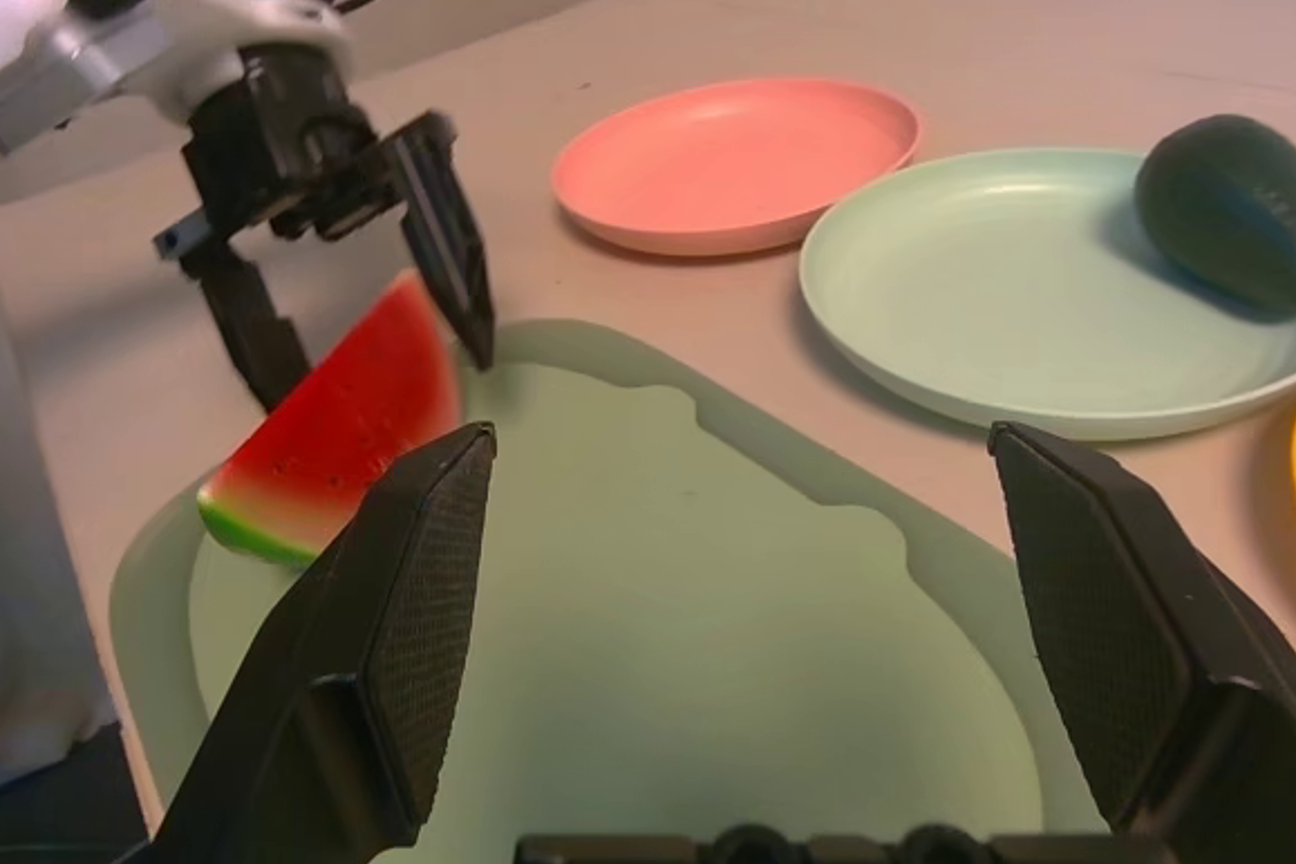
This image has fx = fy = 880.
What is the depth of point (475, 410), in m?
0.35
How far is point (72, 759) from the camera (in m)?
1.09
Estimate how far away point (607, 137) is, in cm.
50.2
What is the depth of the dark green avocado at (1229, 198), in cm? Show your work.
Physical size ~ 7.7 cm
Endpoints: (1192, 124), (1287, 314)
Apparent size = sqrt((1287 - 1192)**2 + (314 - 124)**2) = 212 px
Depth = focal length * physical size / apparent size = 880 * 7.7 / 212 = 32.0 cm
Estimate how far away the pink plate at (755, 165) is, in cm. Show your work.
Physical size ~ 18.4 cm
Endpoints: (556, 190), (916, 145)
Apparent size = sqrt((916 - 556)**2 + (190 - 145)**2) = 363 px
Depth = focal length * physical size / apparent size = 880 * 18.4 / 363 = 44.6 cm
